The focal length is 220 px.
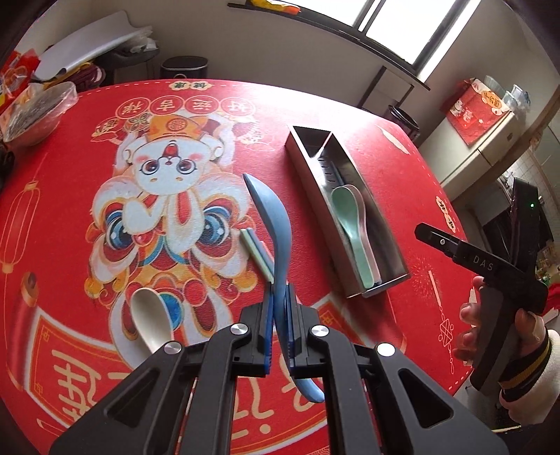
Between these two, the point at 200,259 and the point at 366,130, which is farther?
the point at 366,130

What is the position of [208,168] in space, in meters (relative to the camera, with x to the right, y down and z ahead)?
(-0.097, -0.089, 0.278)

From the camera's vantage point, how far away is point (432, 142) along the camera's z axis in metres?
1.445

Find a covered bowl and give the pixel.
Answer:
(33, 112)

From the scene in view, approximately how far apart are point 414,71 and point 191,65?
164.1 cm

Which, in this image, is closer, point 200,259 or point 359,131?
point 200,259

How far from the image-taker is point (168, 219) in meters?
0.227

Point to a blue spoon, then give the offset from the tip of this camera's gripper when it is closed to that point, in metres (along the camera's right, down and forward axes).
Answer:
[271,224], offset (-0.003, -0.039, -0.020)

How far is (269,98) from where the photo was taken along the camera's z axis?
0.428 meters

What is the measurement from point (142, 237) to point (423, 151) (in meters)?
2.149

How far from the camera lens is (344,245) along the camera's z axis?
0.234 m

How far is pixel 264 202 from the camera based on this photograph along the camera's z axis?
4.48 inches

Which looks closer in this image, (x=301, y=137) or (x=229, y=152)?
(x=229, y=152)

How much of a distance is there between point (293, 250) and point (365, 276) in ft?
0.323

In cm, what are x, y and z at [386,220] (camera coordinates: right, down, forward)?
(15.3, -1.8, 27.9)

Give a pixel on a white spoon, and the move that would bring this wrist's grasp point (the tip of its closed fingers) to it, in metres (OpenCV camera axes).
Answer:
(151, 315), offset (-0.117, 0.041, 0.033)

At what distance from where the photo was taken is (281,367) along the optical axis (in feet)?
0.618

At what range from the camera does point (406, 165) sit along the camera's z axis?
0.490 metres

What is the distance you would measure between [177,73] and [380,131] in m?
0.863

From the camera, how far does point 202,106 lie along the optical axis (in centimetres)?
34.7
